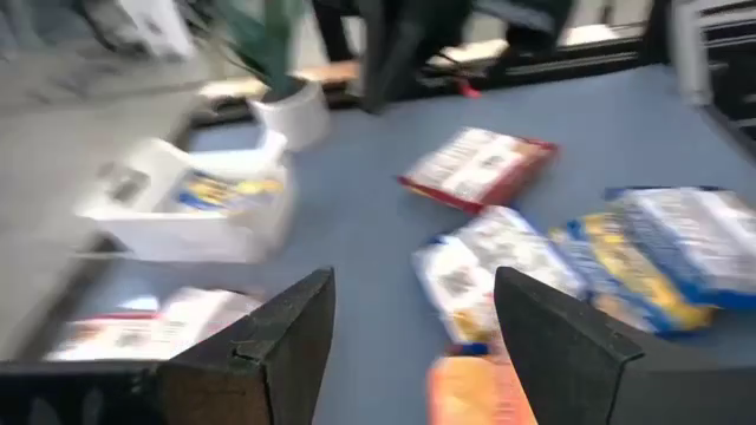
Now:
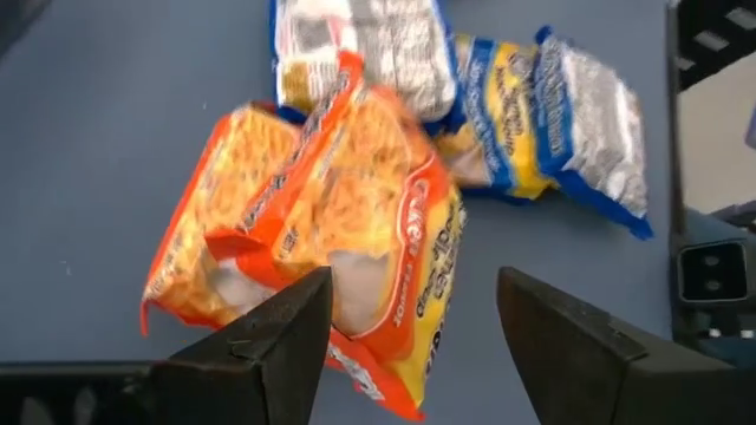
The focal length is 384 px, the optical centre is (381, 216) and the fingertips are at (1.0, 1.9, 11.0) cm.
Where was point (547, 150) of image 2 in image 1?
[687, 283]
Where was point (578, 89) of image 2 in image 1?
[673, 219]
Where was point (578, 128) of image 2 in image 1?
[698, 253]
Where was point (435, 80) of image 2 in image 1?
[557, 276]
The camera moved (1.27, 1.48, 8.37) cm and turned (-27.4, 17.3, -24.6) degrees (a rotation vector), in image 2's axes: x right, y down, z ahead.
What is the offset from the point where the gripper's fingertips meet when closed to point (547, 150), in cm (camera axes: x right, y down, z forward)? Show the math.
Same point in image 1: (687, 283)
Lens distortion: small, but the point shifts too little to triangulate reliably
Depth by eye ≈ 23.6 cm
Right of the camera = (x - centre x) × depth / focal length = (547 - 381) × 23.6 / 384 = 10.2 cm
Down from the camera = (y - centre y) × depth / focal length = (150 - 216) × 23.6 / 384 = -4.1 cm
Offset = (right, down, depth) - fingertips = (10.2, -4.1, 23.6) - (1.0, 1.9, 11.0) = (9.2, -6.0, 12.6) cm
Is that point where the fingertips would close? no
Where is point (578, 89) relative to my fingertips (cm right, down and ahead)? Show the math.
Same point in image 1: (673, 219)
Lens distortion: too large to triangulate
Depth by eye ≈ 25.7 cm
Right of the camera ≈ 13.3 cm
Down from the camera ≈ -8.6 cm
Offset = (right, down, depth) - fingertips = (13.3, -8.6, 25.7) - (1.0, 1.9, 11.0) = (12.3, -10.5, 14.7) cm
Is that point where the fingertips would close? no
